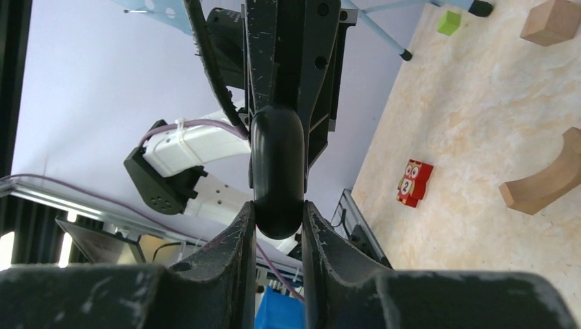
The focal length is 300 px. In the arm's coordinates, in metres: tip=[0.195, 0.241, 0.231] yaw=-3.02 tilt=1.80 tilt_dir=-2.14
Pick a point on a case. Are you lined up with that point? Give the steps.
Case: at (277, 164)
Spot straight below the gripper: right of the image
Error right in the image ≈ 0.021 m (as if seen from straight overhead; perspective puts the point's pixel left of the landing spot)
Error up in the image ≈ -0.013 m
Image right, in the arm's axes = (cos(yaw), sin(yaw)) = (cos(-3.02), sin(-3.02)) = (-0.993, -0.121)
Image up, in the arm's axes = (-sin(yaw), cos(yaw)) = (0.121, -0.993)
Move = error right × image right + error up × image up = 0.021 × (-0.993, -0.121) + (-0.013) × (0.121, -0.993) = (-0.022, 0.010) m
Goal = tip + move = (0.195, 0.241) + (-0.022, 0.010) = (0.173, 0.251) m
Length of the move = √((-0.022)² + 0.010²) = 0.024 m
Lined up (within 0.02 m)? 0.024 ≥ 0.02, so no
